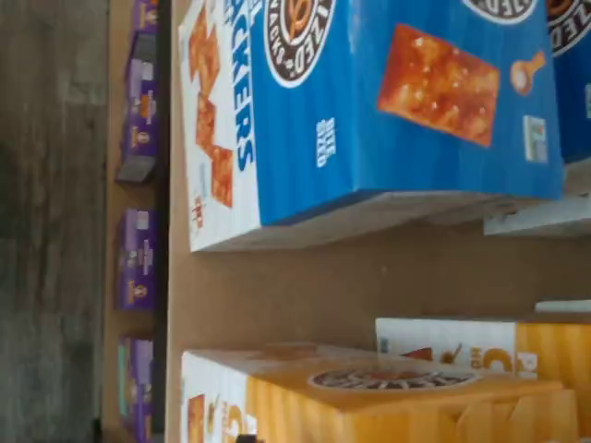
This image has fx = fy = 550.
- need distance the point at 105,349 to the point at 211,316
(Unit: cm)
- 66.4 cm.
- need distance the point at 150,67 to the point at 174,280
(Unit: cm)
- 56.0 cm.
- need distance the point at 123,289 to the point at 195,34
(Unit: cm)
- 53.0 cm.
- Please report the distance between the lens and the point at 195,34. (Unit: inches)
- 12.0 in.
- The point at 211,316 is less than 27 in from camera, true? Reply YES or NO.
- YES.
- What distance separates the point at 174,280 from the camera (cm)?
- 32.9 cm.
